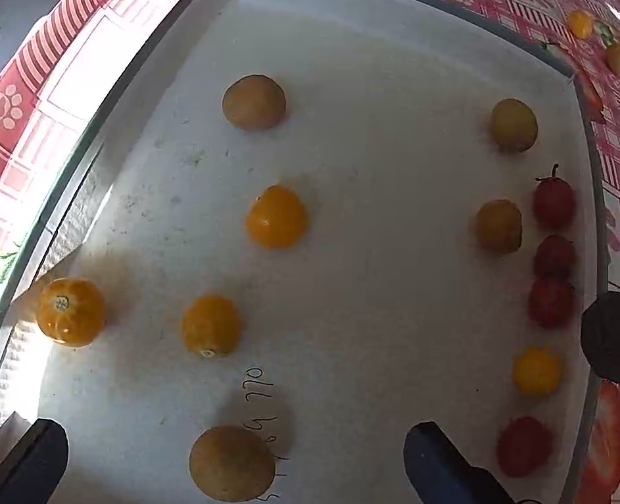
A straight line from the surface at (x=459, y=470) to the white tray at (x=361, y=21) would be 0.22 m long.
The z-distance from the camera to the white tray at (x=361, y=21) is 0.21 m.
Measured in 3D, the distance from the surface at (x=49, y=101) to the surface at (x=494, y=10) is 0.30 m.
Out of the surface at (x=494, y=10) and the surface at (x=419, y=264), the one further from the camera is the surface at (x=494, y=10).
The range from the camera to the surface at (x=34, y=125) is 0.14 m.
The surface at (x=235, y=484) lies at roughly 0.10 m from the camera.
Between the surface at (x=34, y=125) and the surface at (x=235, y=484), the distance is 0.16 m.
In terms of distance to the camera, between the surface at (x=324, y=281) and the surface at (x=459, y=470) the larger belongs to the surface at (x=324, y=281).
